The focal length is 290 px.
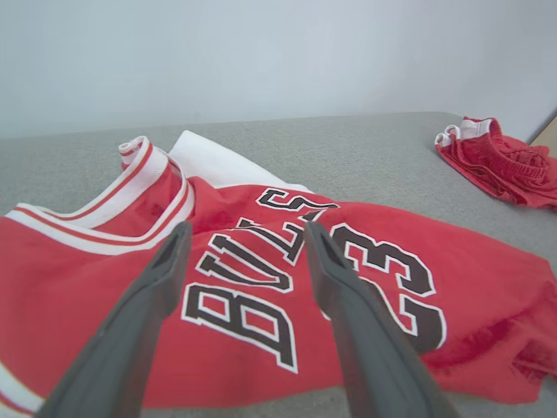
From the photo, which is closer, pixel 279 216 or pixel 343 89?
pixel 279 216

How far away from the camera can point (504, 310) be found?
207 mm

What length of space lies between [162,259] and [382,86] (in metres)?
0.678

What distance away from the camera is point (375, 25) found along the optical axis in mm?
530

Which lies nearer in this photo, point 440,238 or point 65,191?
point 65,191

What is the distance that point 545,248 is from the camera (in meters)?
0.328

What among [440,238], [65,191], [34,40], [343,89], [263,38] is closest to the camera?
[65,191]

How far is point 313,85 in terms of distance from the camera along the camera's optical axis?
1.838 ft

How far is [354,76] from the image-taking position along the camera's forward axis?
0.592m

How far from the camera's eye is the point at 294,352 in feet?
0.486

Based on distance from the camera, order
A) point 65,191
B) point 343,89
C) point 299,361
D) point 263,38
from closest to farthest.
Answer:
point 299,361 → point 65,191 → point 263,38 → point 343,89

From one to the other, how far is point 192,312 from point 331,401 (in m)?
0.095

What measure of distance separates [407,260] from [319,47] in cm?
43.3

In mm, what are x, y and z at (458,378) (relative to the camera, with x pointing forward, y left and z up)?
(169, -99, -94)

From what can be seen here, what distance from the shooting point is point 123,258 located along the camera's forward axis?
0.158 metres

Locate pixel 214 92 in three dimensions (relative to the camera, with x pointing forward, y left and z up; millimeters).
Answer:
(472, 110, 200)

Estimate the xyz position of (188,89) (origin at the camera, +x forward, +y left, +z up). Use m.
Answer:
(0.448, 0.148, 0.197)

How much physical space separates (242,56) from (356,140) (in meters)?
0.233

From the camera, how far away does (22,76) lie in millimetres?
326

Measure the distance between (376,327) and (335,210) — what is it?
166 mm

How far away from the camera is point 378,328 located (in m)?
0.069

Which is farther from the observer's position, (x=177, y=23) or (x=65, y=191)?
(x=177, y=23)

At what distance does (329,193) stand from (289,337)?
0.547ft
